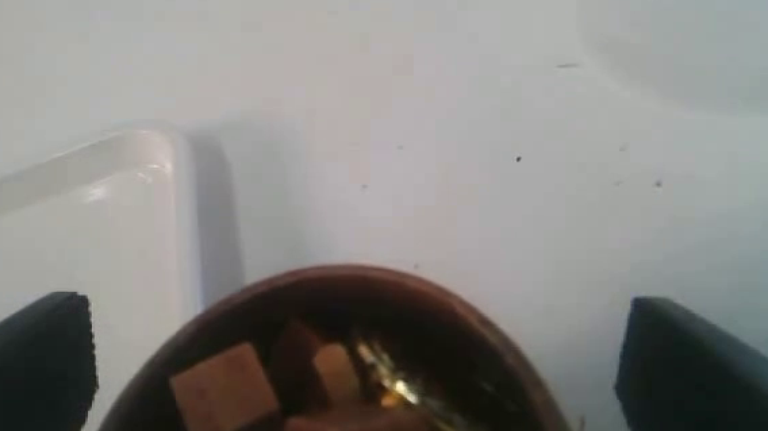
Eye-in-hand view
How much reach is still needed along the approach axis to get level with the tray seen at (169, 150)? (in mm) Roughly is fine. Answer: around 130 millimeters
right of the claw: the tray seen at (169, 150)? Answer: nope
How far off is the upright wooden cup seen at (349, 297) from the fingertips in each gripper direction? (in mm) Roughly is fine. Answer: left by 1 millimeter, up by 14 millimeters, back by 11 millimeters
